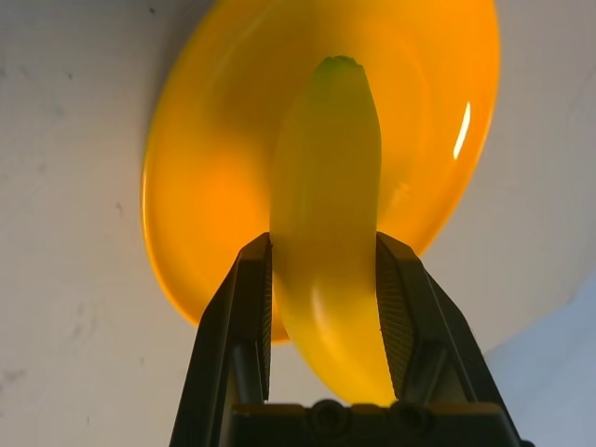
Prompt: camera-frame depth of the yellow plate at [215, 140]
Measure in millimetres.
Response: 142 millimetres.

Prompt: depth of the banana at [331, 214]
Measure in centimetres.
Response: 11.0 centimetres.

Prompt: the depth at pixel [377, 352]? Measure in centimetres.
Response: 12.1 centimetres.

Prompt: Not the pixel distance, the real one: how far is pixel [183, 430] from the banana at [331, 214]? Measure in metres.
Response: 0.068 metres.

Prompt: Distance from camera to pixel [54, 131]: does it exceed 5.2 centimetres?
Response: Yes.

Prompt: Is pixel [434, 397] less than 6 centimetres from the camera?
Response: No.

